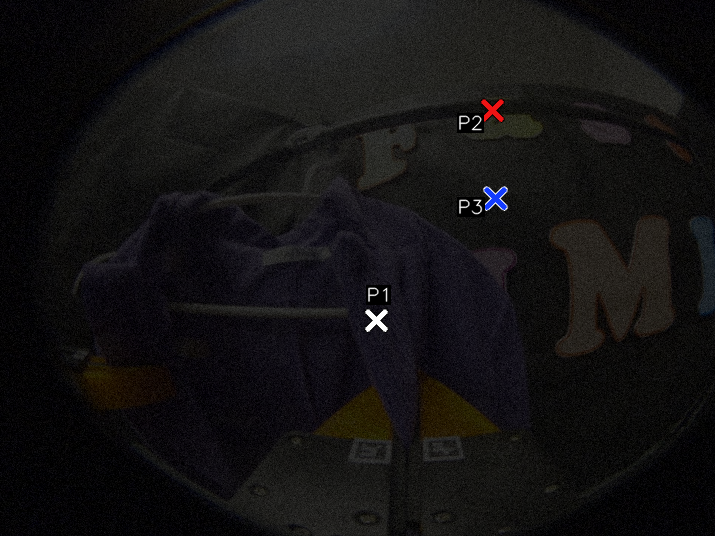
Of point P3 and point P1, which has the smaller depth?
point P1
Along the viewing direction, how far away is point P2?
approximately 12.8 cm
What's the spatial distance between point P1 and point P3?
approximately 46.7 cm
